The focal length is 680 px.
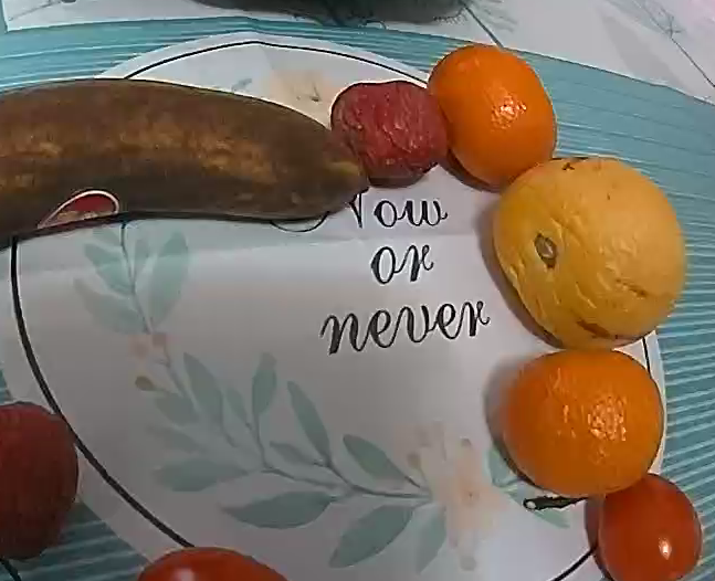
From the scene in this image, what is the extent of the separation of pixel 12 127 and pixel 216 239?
0.197ft

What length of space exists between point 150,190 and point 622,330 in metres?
0.12

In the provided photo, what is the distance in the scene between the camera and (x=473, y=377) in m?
0.18

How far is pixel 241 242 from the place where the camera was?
0.17 metres

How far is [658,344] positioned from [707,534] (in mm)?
65

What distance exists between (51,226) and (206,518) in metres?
0.08

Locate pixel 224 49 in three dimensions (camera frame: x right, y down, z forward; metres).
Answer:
(-0.041, -0.086, 0.225)

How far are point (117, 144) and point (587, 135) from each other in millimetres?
207

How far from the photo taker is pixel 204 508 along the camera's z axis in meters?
0.13

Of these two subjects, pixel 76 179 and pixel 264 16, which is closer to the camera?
pixel 76 179

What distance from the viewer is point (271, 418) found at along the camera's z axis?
149 millimetres

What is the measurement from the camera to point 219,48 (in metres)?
0.23

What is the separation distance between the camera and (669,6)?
48.2 centimetres

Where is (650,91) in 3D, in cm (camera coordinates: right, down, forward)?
(16.5, -11.8, 34.5)

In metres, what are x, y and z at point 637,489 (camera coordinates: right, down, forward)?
(0.071, 0.044, 0.153)

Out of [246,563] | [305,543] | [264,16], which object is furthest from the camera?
[264,16]

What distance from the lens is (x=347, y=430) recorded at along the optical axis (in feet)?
0.51

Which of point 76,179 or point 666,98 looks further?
point 666,98

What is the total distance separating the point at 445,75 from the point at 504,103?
20mm

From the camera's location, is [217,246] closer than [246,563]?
No

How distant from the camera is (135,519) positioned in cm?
12.5

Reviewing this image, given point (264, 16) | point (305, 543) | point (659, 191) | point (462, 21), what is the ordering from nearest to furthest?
1. point (305, 543)
2. point (659, 191)
3. point (264, 16)
4. point (462, 21)

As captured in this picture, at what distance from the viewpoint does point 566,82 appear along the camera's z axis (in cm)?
30.3
